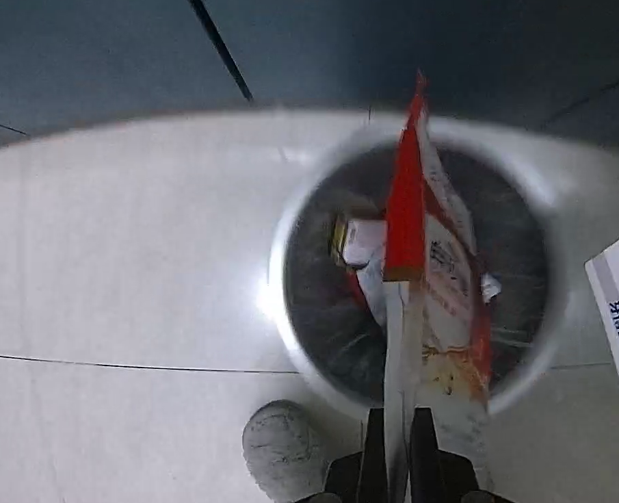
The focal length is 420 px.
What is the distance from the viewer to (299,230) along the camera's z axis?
352 mm

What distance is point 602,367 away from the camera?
1.891 feet

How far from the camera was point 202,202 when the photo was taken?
61.0 centimetres

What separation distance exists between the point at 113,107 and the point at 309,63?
0.847 feet

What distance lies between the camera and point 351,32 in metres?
0.279

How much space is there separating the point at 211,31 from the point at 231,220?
1.161 ft

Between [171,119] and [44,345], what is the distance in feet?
1.449

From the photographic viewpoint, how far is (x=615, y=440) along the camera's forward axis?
57.6 centimetres

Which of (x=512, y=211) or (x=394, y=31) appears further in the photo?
(x=512, y=211)

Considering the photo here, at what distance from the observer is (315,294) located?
43.6cm

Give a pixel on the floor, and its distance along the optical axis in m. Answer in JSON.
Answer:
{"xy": [71, 291], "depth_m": 0.630}

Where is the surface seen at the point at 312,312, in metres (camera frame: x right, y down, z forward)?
(0.002, 0.059, 0.409)

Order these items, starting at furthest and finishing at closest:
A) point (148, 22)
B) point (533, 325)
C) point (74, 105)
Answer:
point (74, 105) → point (533, 325) → point (148, 22)

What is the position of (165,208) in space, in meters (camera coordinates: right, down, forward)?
(-0.221, -0.069, 0.614)

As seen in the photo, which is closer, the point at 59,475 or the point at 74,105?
the point at 74,105

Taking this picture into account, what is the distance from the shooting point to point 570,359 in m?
0.581

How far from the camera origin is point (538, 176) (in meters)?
0.579

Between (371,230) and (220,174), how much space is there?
0.257 metres

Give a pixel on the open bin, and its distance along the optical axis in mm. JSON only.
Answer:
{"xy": [520, 302], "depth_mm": 360}
